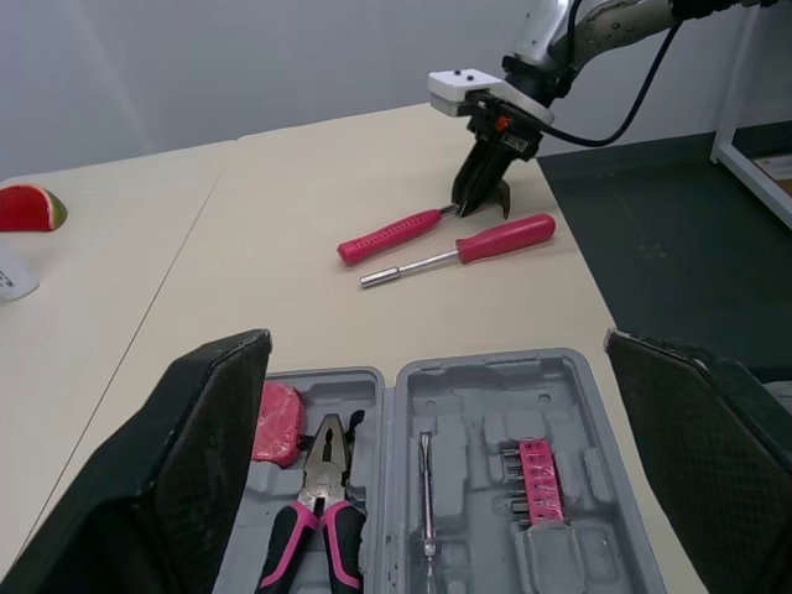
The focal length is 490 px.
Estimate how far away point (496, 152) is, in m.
0.43
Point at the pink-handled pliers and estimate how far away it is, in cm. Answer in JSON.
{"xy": [326, 470], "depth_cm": 28.3}
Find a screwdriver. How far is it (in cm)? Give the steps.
Position in the image: (512, 235)
Endpoints: (360, 282), (554, 223)
Size in pixels = sqrt((554 - 360)^2 + (282 - 223)^2) = 203 px
True size: about 17.3 cm
Distance = focal length * true size / size in pixels = 490 * 17.3 / 203 = 41.8 cm
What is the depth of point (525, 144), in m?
0.42
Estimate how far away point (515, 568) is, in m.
0.23
